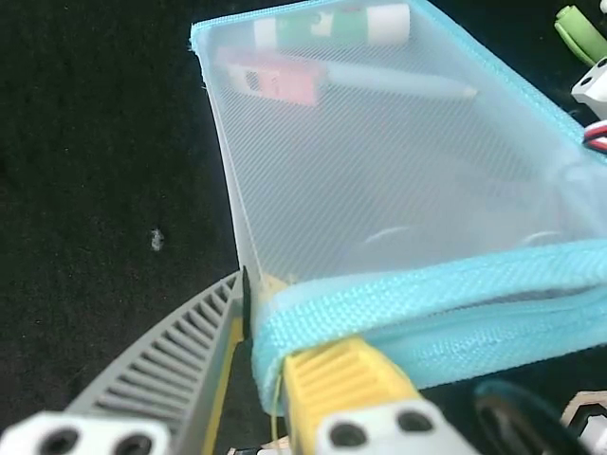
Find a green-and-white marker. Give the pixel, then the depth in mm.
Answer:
(332, 25), 242 mm

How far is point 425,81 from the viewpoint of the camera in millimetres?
220

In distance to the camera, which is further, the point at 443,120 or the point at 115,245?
the point at 115,245

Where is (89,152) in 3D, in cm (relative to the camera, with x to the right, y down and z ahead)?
(-12.5, -4.3, 26.7)

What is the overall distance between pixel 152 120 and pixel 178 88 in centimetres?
2.6

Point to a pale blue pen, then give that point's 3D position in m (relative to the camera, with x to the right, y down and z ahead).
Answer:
(398, 81), at (0.055, -0.072, 0.221)

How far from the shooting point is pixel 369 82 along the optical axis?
8.75 inches

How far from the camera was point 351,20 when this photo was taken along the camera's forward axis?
0.241 m

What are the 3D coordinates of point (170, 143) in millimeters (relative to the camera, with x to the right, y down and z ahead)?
(-75, -49, 267)

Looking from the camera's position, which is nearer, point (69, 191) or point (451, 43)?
point (451, 43)

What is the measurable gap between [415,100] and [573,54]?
126 mm

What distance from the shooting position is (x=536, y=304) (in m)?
0.122

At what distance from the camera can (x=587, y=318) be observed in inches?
4.94

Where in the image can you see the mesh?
(398,180)

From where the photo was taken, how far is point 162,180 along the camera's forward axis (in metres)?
0.269

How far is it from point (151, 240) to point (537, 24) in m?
0.270

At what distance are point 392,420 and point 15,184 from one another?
0.907 ft

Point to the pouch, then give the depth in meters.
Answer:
(379, 171), 0.194 meters

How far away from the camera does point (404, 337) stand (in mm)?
116

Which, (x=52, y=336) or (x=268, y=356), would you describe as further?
(x=52, y=336)

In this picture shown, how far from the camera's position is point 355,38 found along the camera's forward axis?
0.240 m

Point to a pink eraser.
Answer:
(274, 79)
